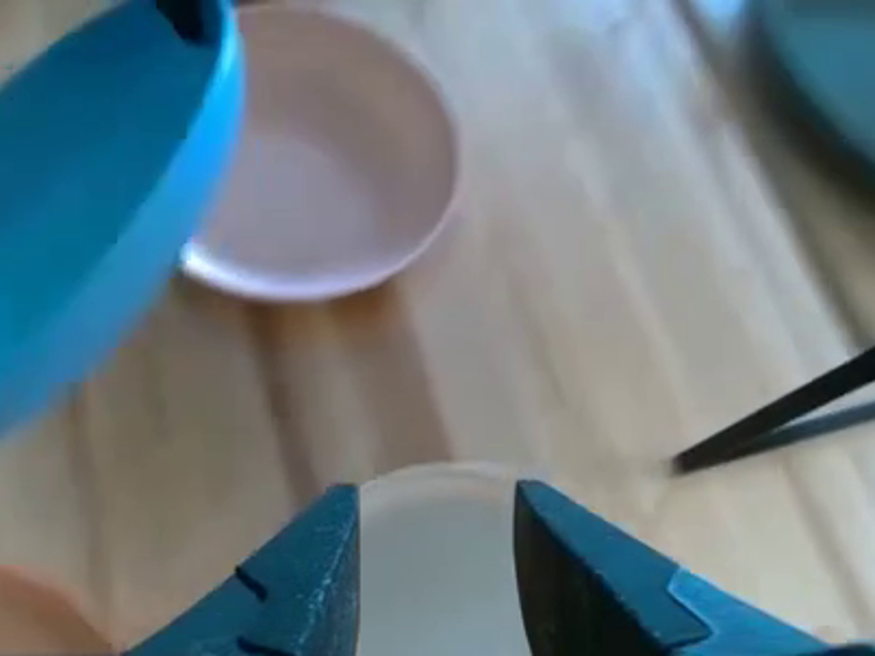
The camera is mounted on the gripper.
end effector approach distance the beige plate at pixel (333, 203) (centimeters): 33
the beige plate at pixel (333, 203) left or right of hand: left
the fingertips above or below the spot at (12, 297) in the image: below
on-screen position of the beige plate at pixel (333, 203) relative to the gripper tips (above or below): above
